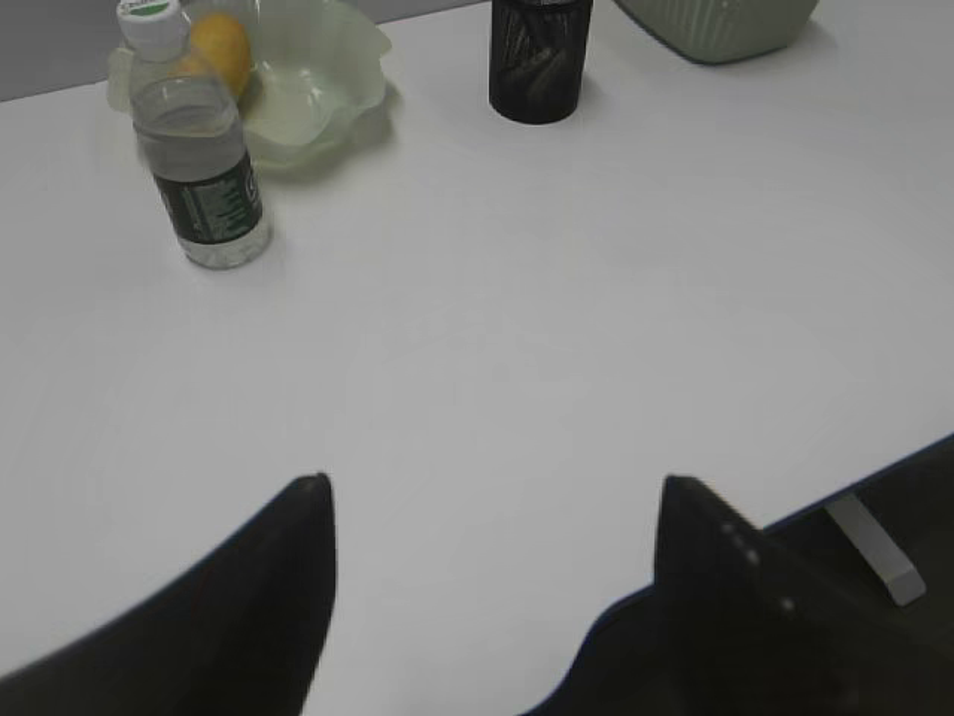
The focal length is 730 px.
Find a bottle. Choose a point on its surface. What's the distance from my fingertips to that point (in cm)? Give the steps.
Where the fingertips would meet: pixel (490, 525), depth ≈ 12.0 cm
Bottle: pixel (187, 120), depth ≈ 41.8 cm
Ahead = object depth - fingertip depth = 41.8 - 12.0 = 29.8 cm
Right of the fingertips ≈ -16.6 cm
Down from the fingertips ≈ -15.2 cm
Straight-line distance = √(ahead² + right² + down²) = √(29.8² + (-16.6)² + (-15.2)²) = 37.3 cm
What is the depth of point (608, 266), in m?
0.506
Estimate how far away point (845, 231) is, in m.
0.534
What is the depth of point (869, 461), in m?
0.414
